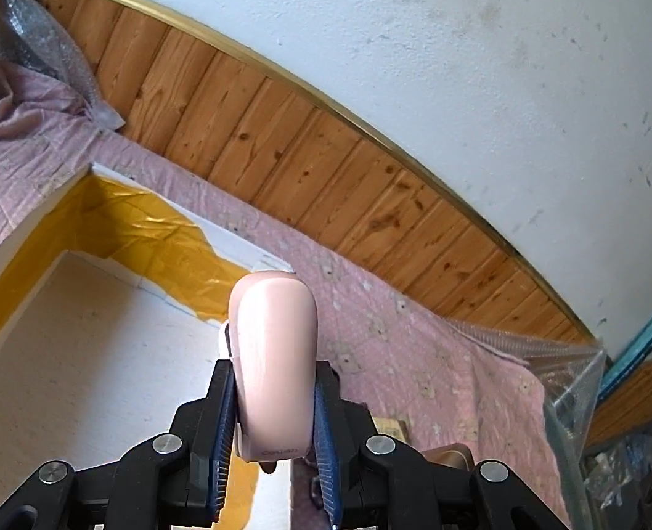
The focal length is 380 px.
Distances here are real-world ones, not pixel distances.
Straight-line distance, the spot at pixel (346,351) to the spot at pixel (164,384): 0.286 meters.
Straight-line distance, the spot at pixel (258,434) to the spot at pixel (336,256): 0.619 meters.
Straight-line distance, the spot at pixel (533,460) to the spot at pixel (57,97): 1.168 meters.
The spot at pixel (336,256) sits 0.715 meters from the camera.
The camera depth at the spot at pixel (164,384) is 0.323 meters.
